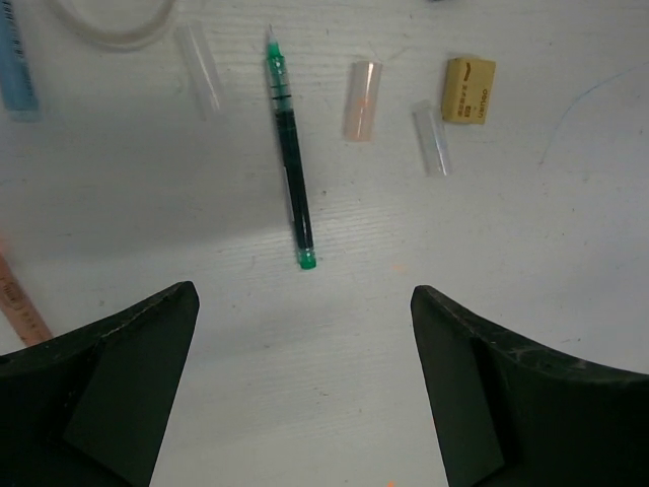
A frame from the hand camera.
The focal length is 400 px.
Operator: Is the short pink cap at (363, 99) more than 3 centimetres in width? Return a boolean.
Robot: False
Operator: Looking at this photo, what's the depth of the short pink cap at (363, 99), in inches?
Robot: 8.2 inches.
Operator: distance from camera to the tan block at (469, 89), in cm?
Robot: 20.9 centimetres.
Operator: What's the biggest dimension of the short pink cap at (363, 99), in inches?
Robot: 1.6 inches.
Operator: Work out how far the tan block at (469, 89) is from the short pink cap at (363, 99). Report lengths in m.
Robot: 0.056 metres.
